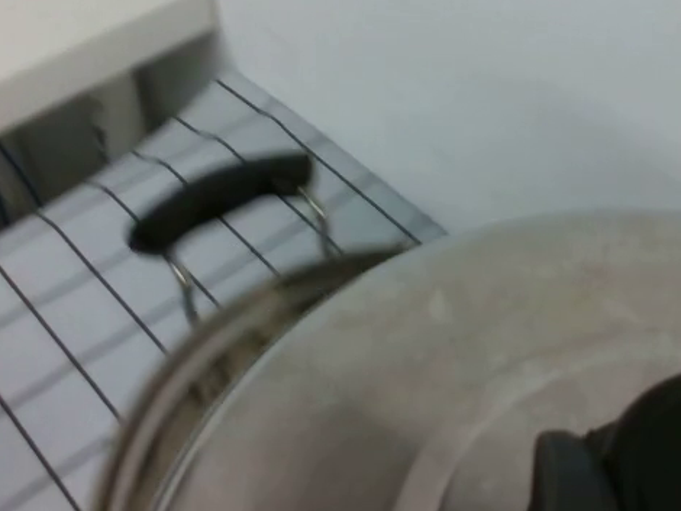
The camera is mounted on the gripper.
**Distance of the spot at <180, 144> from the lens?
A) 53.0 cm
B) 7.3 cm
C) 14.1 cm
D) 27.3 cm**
A)

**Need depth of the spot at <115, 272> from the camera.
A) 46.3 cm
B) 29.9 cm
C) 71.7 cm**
A)

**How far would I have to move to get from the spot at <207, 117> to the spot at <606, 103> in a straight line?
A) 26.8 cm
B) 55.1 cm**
A)

